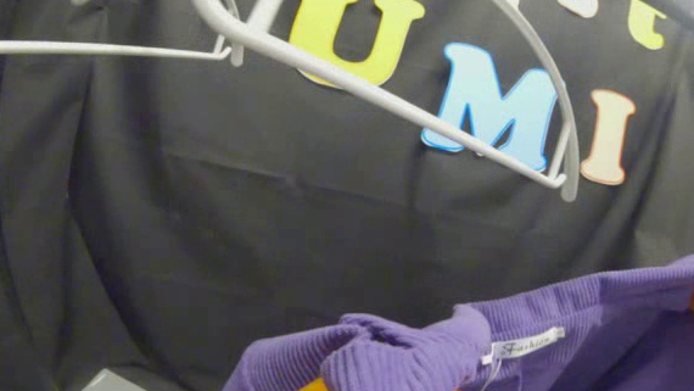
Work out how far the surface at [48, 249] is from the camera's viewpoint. It's 82.2 cm away.
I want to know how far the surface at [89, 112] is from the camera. Somewhere near 85.3 cm.
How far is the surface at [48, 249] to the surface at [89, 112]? It's about 43.9 cm.
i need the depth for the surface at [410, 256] Close to 103.0 cm.
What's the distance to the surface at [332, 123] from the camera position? Maybe 94.8 cm.
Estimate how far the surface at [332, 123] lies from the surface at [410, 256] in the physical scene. It's about 45.0 cm.
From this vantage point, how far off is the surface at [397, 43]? That's 94.8 cm.
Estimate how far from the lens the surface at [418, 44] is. Around 95.2 cm.
